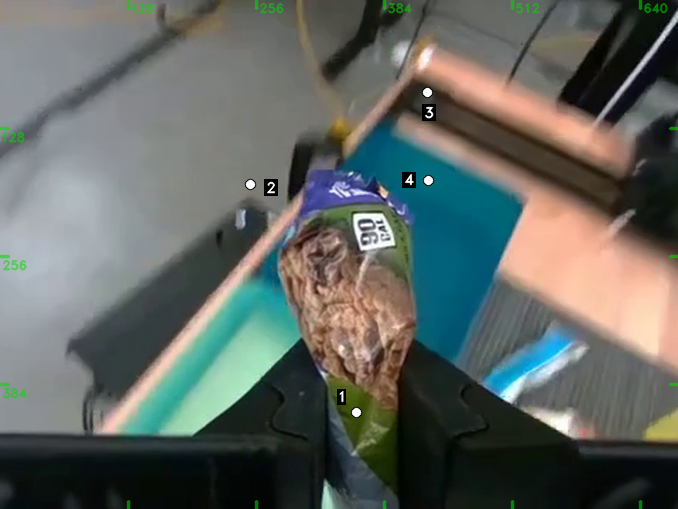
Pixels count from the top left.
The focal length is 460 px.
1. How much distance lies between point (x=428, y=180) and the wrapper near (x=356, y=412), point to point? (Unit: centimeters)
About 50.3 centimetres apart.
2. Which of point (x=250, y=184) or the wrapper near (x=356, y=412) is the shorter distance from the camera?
That would be the wrapper near (x=356, y=412).
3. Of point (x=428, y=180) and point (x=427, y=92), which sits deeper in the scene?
That's point (x=427, y=92).
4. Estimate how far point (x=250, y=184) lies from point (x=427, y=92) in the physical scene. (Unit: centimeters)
About 108.1 centimetres.
